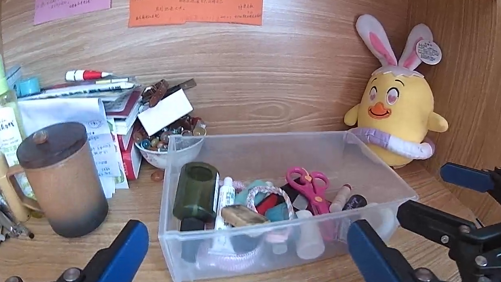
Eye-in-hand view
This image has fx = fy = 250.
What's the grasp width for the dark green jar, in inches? ~1.5 in.
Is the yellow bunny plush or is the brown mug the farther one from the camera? The yellow bunny plush.
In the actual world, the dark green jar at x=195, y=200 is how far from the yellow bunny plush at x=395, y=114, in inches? ~12.9 in.
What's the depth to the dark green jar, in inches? ~8.6 in.
